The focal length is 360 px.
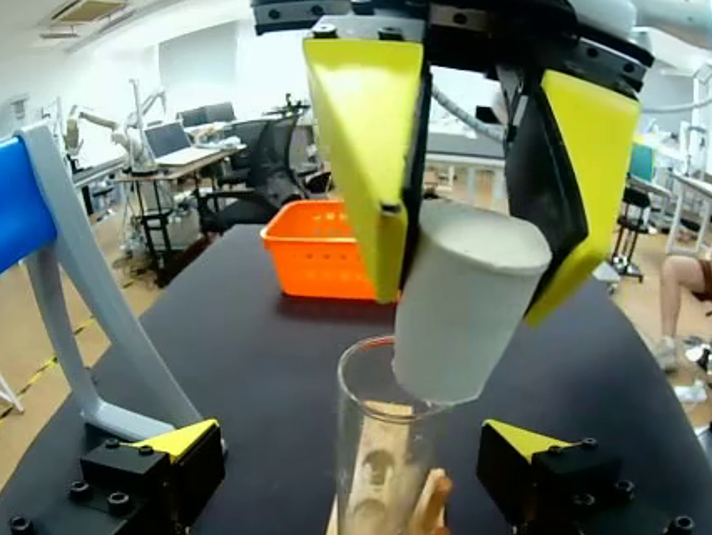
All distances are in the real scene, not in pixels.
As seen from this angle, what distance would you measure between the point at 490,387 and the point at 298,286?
0.267 metres

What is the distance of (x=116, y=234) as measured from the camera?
2995mm

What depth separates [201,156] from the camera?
1.884m

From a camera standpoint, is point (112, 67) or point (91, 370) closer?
point (91, 370)

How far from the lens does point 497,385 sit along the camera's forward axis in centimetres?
31.7

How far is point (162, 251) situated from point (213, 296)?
84.12 inches

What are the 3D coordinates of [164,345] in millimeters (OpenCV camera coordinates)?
(-228, 89, 372)

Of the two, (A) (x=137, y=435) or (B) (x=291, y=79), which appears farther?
(B) (x=291, y=79)

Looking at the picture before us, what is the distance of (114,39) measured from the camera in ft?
11.008

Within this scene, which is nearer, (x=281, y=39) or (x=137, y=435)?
(x=137, y=435)

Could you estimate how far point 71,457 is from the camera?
21.6cm

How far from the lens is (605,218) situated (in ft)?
0.215

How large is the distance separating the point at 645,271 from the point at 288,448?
10.097 ft

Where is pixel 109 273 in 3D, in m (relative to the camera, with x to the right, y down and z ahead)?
(-0.148, 0.001, 0.176)

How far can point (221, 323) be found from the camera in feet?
1.352

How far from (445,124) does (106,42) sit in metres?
4.783

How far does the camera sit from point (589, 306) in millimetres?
435
